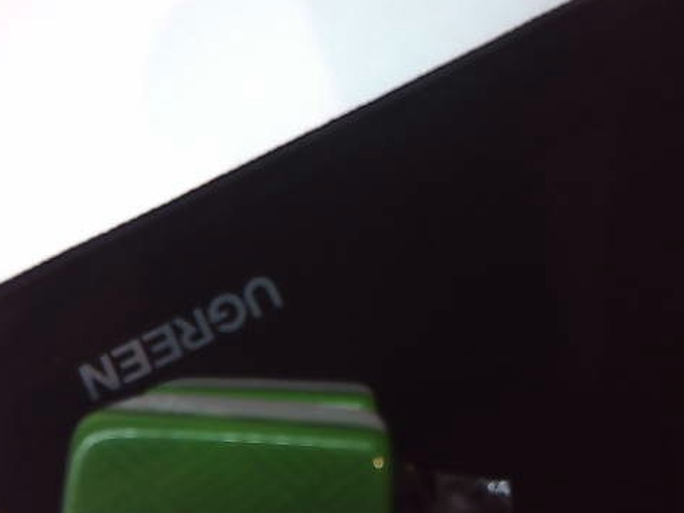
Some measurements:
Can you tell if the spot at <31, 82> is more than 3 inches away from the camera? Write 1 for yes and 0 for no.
1

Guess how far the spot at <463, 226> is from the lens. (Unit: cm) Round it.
11 centimetres

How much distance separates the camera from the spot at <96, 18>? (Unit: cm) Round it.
12 centimetres

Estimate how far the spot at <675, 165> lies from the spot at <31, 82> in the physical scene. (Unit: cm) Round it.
12 centimetres

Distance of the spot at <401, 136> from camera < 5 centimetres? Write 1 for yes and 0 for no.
0

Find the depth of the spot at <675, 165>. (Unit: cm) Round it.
11 centimetres

